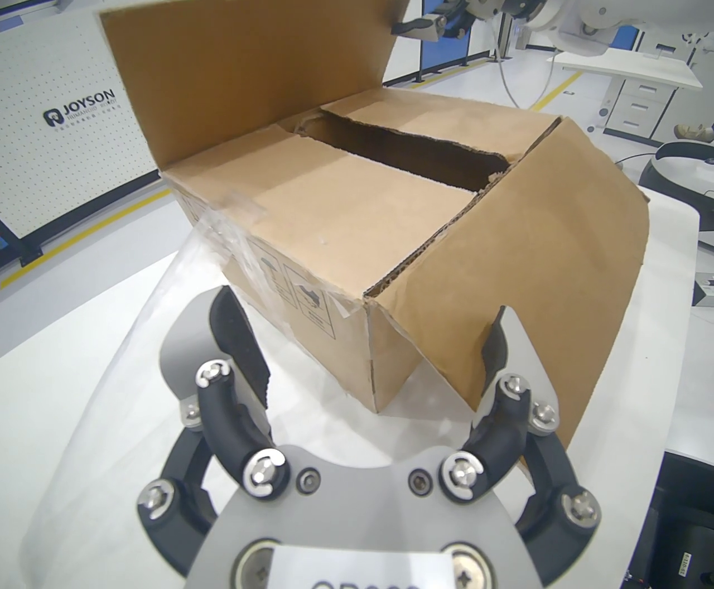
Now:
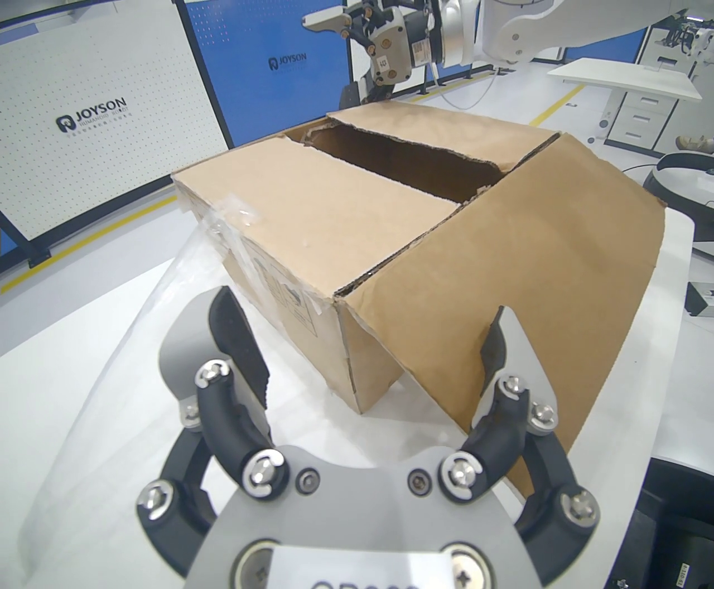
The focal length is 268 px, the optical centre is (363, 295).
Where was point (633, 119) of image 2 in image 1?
[632, 107]
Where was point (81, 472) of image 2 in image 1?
[85, 480]
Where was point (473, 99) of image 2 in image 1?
[469, 86]
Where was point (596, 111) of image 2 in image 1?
[595, 99]
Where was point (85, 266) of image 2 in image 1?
[78, 263]
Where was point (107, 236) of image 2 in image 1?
[99, 233]
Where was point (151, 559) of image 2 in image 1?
[162, 569]
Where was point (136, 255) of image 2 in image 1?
[130, 252]
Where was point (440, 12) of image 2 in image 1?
out of view
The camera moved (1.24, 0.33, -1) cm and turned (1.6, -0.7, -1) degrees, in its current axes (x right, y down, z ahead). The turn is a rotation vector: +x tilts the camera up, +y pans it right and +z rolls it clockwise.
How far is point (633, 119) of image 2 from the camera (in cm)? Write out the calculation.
Match in image 1: (632, 107)
Lens distortion: too large to triangulate
Estimated depth ≈ 199.4 cm
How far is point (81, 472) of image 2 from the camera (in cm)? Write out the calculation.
Match in image 1: (85, 480)
Lens distortion: too large to triangulate
Estimated depth ≈ 22.2 cm
